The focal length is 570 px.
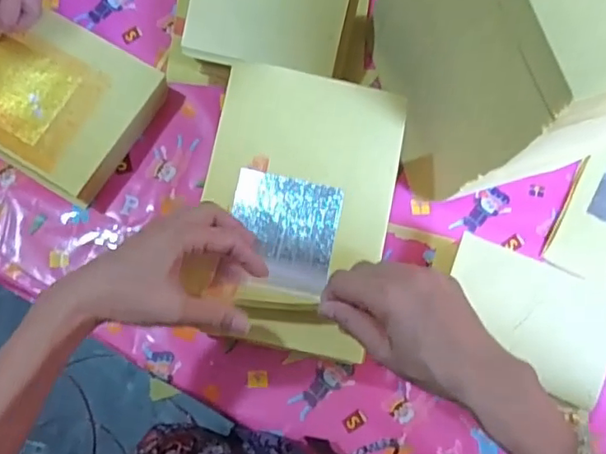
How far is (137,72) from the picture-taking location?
1.998 feet

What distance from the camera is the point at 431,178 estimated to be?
62.9 centimetres

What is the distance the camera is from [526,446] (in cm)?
34.0

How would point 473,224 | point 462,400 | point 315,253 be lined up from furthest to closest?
point 473,224 > point 315,253 > point 462,400

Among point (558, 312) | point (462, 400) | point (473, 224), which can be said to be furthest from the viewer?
point (473, 224)

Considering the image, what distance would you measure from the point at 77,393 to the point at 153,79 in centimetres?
94.6

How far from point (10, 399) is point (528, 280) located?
454mm

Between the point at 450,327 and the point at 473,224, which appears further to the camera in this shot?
the point at 473,224

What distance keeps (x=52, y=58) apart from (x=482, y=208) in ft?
1.65

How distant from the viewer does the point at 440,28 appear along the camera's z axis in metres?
0.56

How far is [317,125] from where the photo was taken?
1.650 ft

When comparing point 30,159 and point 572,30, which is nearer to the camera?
point 572,30

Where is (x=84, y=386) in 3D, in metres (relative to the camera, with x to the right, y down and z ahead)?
(-0.500, 0.366, 1.300)

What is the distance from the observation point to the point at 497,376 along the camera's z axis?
36.1 centimetres

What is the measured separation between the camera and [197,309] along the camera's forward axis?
1.300 ft

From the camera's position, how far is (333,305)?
1.372ft

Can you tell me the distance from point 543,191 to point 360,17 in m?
0.29

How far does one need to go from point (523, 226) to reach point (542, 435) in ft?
1.15

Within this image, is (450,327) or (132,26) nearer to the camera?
(450,327)

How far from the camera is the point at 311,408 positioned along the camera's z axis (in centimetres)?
59.5

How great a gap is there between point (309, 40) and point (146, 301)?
34.6 cm

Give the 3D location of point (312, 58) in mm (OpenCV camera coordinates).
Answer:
(10, -178, 606)

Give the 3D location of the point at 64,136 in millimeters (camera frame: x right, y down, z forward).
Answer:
(-251, -96, 597)
